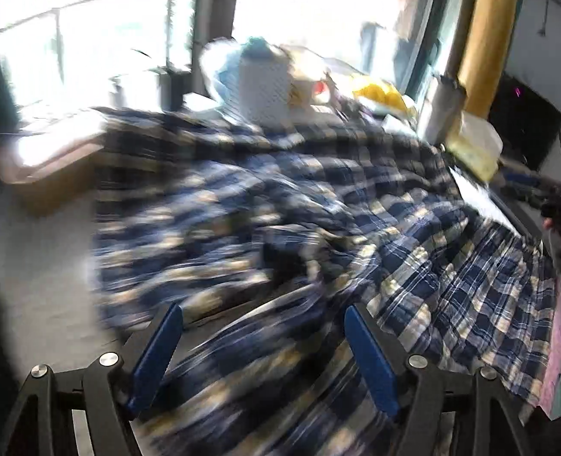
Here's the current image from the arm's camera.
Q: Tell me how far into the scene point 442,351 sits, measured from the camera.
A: 6.6 in
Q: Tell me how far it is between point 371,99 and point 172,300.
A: 21.3 in
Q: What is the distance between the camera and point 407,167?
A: 13.9 in
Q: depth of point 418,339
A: 6.7 in
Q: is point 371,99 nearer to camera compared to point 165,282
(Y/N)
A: N
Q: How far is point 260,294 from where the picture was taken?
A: 7.1 in
